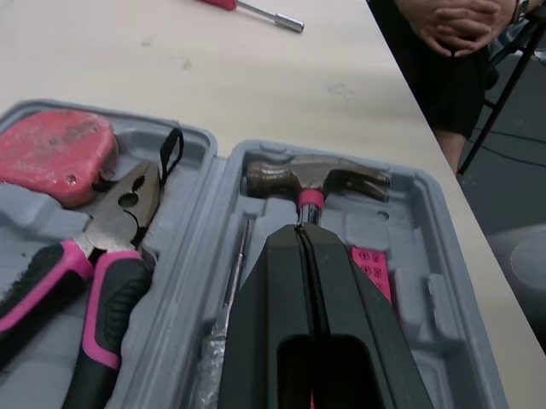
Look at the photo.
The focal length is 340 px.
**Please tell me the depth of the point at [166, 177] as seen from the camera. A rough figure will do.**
17 cm

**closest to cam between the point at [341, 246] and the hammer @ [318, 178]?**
the point at [341, 246]

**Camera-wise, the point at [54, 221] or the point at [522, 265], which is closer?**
the point at [54, 221]

